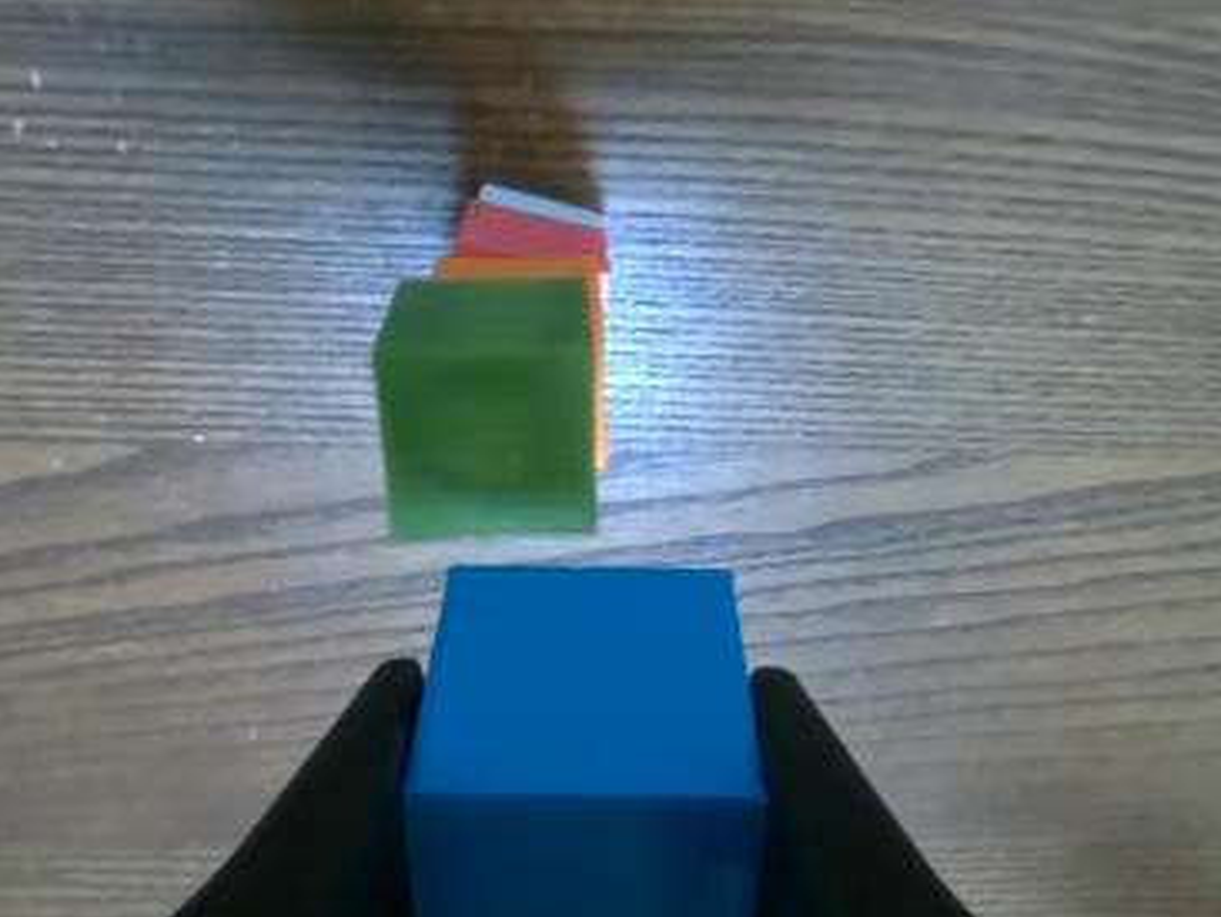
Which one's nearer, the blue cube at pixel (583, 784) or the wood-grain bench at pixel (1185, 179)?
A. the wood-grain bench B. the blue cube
B.
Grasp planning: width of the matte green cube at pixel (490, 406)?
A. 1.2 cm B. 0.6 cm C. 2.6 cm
C.
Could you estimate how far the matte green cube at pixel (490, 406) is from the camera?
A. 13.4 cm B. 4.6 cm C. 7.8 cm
A.
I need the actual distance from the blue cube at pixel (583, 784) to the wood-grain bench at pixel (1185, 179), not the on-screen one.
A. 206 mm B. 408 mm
A.
